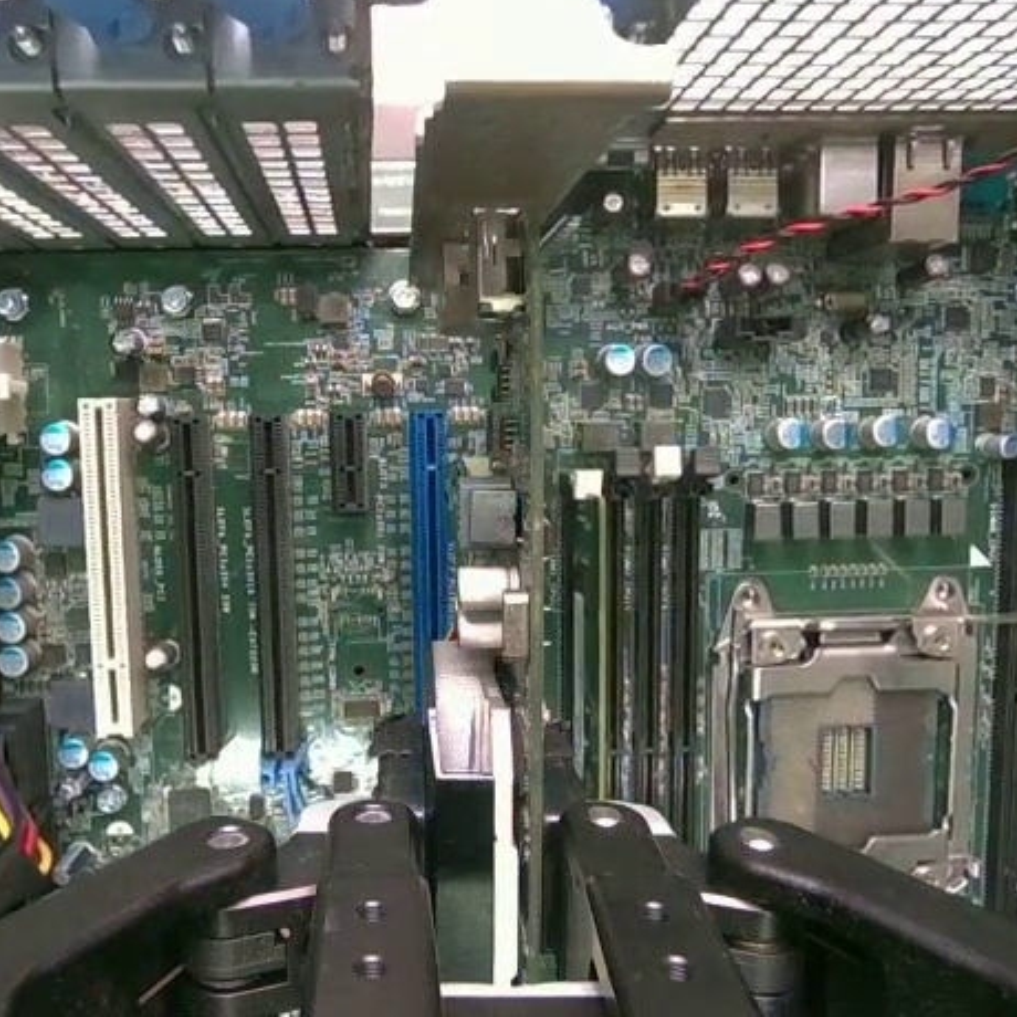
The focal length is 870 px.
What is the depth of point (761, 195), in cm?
21.3
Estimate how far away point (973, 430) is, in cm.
23.7
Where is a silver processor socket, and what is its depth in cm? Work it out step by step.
Pixel: (843, 730)
Edge pixels: (713, 734), (971, 734)
Size in the image = 971 - 713 = 258 px
True size: about 7.5 cm
Distance = focal length * true size / size in the image = 870 * 7.5 / 258 = 25.3 cm
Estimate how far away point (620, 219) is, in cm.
22.5
